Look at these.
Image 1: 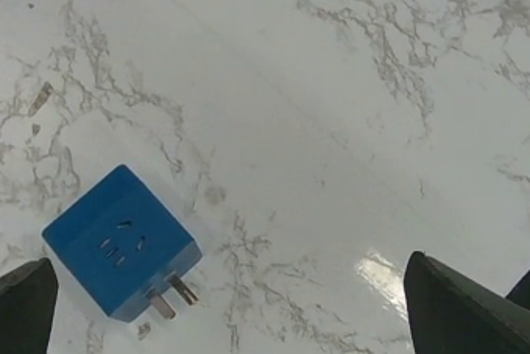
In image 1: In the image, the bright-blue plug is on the left.
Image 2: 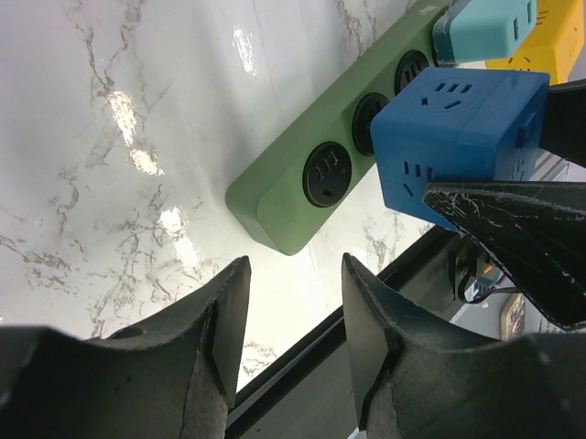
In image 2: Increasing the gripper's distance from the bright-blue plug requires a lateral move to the left.
